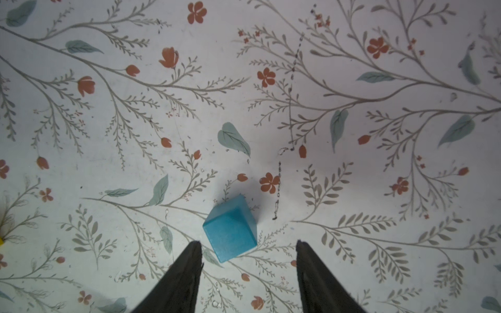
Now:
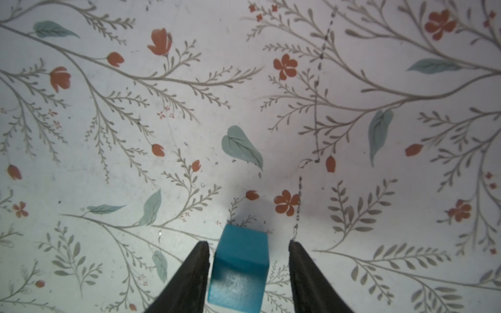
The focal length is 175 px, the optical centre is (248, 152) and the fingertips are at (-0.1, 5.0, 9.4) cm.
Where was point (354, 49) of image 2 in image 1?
[317, 64]
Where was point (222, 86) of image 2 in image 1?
[218, 91]
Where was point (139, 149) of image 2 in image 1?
[151, 142]
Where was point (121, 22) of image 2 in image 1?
[138, 42]
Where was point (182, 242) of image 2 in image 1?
[185, 218]
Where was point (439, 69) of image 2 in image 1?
[379, 79]
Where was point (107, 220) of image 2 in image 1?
[121, 201]
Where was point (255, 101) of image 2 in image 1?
[244, 103]
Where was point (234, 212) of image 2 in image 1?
[228, 191]
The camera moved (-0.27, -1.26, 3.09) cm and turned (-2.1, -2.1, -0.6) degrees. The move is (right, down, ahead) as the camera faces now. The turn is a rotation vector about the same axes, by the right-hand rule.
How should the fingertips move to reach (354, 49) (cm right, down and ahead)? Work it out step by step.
Same point in image 1: (317, 64)
Lens distortion: small
With the camera's turn undone = (317, 64) rotated by (2.1, 2.1, 0.6) degrees = (327, 55)
Disparity in x = 327 − 354 = -27 px
Pixels from centre = 327 − 248 = 79 px
Depth = (focal length × move right − pixels from centre × move ahead) ÷ disparity = (175 × (-0.27) − 79 × 3.09) ÷ (-27) = (-47.25 − 244.11) ÷ (-27) = -291.36 ÷ (-27) = 10.8 cm
Right of the camera ≈ 6.5 cm
Down from the camera ≈ -6.0 cm
From the fingertips = (right, down, depth) − fingertips = (6.5, -6.0, 10.8) − (-0.1, 5.0, 9.4) = (6.6, -11.0, 1.4) cm
Would closing now pinch that exact spot? no
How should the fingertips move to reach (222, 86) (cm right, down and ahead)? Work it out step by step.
Same point in image 1: (218, 91)
Lens distortion: small
With the camera's turn undone = (218, 91) rotated by (2.1, 2.1, 0.6) degrees = (225, 84)
Disparity in x = 225 − 222 = 3 px, too small to triangulate
Depth by eye ≈ 11.2 cm
Right of the camera ≈ -1.7 cm
Down from the camera ≈ -4.0 cm
From the fingertips = (right, down, depth) − fingertips = (-1.7, -4.0, 11.2) − (-0.1, 5.0, 9.4) = (-1.6, -9.0, 1.8) cm
Would closing now pinch that exact spot? no
